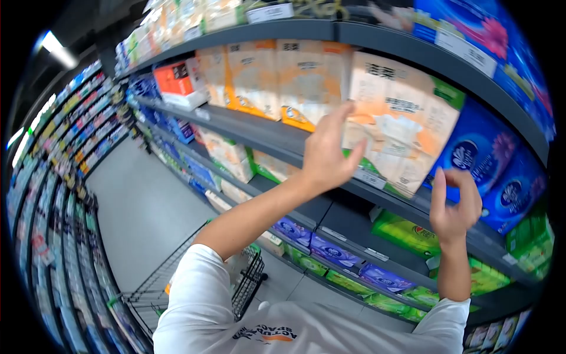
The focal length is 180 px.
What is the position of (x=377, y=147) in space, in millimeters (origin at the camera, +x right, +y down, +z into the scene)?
(189, -70, 326)

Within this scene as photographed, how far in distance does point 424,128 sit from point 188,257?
0.44 m

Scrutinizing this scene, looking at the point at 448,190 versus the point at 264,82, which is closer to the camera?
the point at 448,190

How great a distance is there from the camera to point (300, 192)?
266 mm

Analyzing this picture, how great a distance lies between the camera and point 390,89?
23.0cm

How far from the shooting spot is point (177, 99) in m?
0.71

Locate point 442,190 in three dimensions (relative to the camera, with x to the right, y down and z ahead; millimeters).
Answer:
(193, 11, 158)

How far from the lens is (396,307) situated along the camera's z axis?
855 mm

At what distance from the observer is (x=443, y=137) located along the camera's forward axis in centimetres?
21.4

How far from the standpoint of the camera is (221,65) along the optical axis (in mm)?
531

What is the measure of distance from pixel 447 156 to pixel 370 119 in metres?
0.22

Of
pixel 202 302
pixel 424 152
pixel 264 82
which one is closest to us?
pixel 202 302

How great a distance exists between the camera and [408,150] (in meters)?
0.28

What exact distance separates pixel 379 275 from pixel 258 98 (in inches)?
36.27

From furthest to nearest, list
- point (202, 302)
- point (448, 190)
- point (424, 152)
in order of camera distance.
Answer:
point (424, 152), point (202, 302), point (448, 190)

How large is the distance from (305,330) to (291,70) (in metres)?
0.59

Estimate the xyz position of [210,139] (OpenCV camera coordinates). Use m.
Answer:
(-0.336, -0.194, 0.766)

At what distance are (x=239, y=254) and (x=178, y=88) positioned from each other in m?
0.91

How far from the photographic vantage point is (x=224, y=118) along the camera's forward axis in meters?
0.63

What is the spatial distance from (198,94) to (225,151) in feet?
0.98

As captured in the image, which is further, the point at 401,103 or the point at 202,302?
the point at 401,103

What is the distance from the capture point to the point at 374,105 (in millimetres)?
270

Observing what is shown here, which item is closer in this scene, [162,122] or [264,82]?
[264,82]
